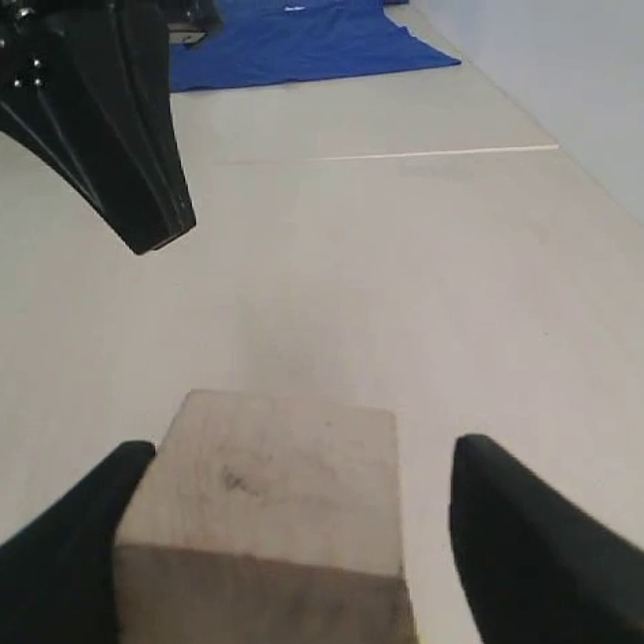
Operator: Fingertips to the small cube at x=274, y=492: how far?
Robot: 2.4cm.
